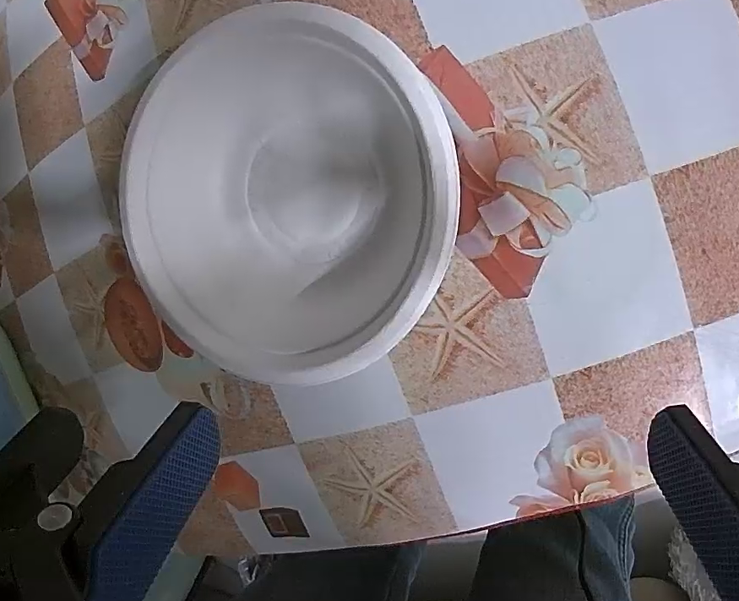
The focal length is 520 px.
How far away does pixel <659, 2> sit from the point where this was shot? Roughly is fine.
15 cm.
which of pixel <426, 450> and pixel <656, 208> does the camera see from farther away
Pixel <426, 450>.
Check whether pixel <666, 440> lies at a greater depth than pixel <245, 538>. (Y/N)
N.
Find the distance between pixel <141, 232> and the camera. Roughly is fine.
19 cm.
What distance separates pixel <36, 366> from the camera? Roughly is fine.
30 cm.
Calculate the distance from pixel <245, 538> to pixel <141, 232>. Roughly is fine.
18 cm.
